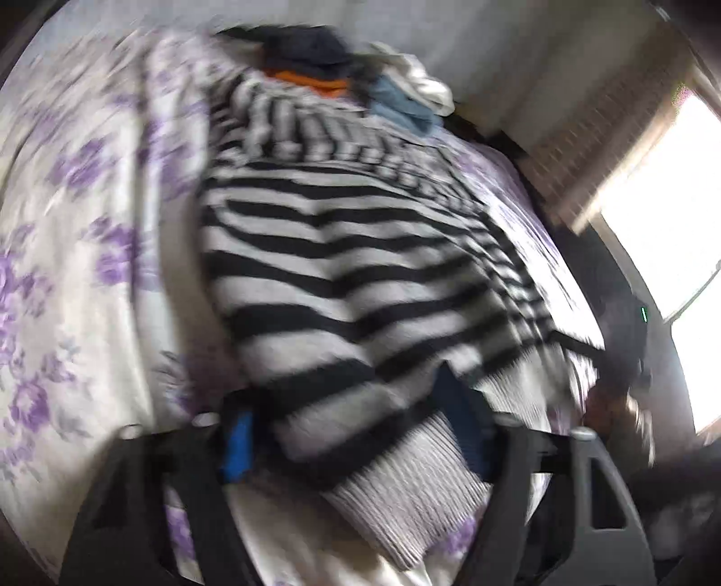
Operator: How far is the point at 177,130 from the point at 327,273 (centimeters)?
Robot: approx. 16.6 cm
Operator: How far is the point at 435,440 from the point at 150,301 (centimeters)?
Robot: approx. 13.6 cm
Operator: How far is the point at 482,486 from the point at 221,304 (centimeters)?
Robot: approx. 14.7 cm
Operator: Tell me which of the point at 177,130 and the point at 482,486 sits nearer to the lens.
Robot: the point at 482,486
